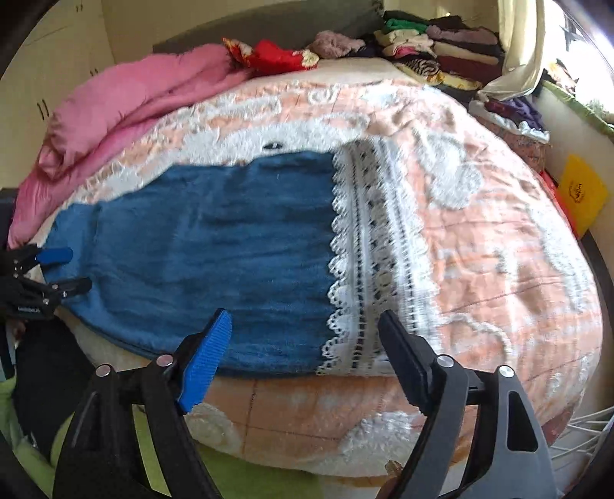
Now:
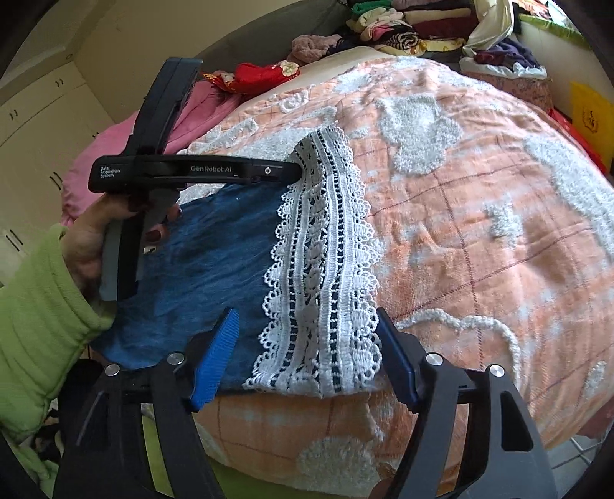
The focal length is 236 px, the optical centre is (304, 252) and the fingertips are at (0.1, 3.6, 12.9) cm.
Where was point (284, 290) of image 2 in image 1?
[352, 283]
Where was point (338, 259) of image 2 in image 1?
[406, 264]
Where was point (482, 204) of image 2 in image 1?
[494, 245]
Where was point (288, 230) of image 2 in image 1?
[347, 225]
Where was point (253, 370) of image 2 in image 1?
[323, 353]
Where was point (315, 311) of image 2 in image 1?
[393, 305]
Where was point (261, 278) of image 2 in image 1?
[323, 267]
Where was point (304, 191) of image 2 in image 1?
[357, 190]
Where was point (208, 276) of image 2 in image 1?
[242, 250]
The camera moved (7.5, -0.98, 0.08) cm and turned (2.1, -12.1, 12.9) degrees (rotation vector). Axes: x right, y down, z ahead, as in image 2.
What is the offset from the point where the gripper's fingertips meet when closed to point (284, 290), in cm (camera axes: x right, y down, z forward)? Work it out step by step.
Match in image 1: (352, 283)
Lens distortion: small
Without the rotation = (352, 283) rotated by (-2.1, 12.1, -12.9) degrees = (414, 276)
Disparity in x = 414 − 284 = 130 px
Pixels from centre = 414 − 304 = 110 px
Depth = (focal length × move right − pixels from centre × move ahead) ÷ disparity = (236 × 7.5 − 110 × 0.08) ÷ 130 = (1770 − 8.8) ÷ 130 = 1761.2 ÷ 130 = 13.5 cm
Right of the camera = (x − centre x) × depth ÷ focal length = (284 − 304) × 13.5 ÷ 236 = -1.1 cm
Down from the camera = (y − centre y) × depth ÷ focal length = (290 − 252) × 13.5 ÷ 236 = 2.2 cm
Offset = (right, down, depth) − fingertips = (-1.1, 2.2, 13.5) − (0.1, 3.6, 12.9) = (-1.2, -1.4, 0.6) cm
If I closed now, would that point be between the fingertips? maybe
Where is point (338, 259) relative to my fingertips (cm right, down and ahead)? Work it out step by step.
Match in image 1: (406, 264)
Lens distortion: small
Without the rotation = (406, 264) rotated by (-2.1, 12.1, -12.9) degrees = (473, 243)
Disparity in x = 473 − 338 = 135 px
Pixels from centre = 473 − 304 = 169 px
Depth = (focal length × move right − pixels from centre × move ahead) ÷ disparity = (236 × 7.5 − 169 × 0.08) ÷ 135 = (1770 − 13.52) ÷ 135 = 1756.48 ÷ 135 = 13.0 cm
Right of the camera = (x − centre x) × depth ÷ focal length = (338 − 304) × 13.0 ÷ 236 = 1.9 cm
Down from the camera = (y − centre y) × depth ÷ focal length = (259 − 252) × 13.0 ÷ 236 = 0.4 cm
Offset = (right, down, depth) − fingertips = (1.9, 0.4, 13.0) − (0.1, 3.6, 12.9) = (1.8, -3.2, 0.1) cm
If I closed now, would that point be between the fingertips? no
